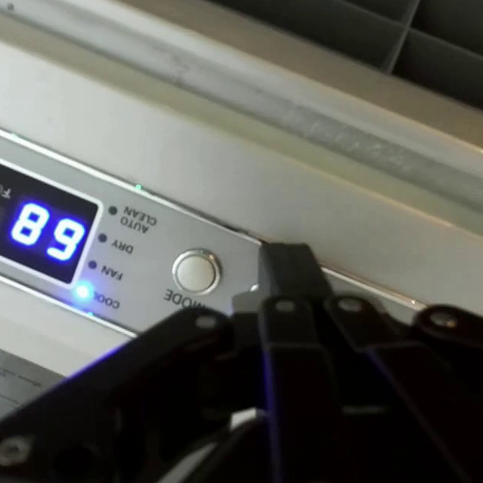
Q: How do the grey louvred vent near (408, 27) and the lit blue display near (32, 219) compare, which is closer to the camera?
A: lit blue display
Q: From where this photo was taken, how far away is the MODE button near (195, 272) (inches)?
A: 7.2
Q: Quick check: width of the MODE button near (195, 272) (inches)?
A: 0.6
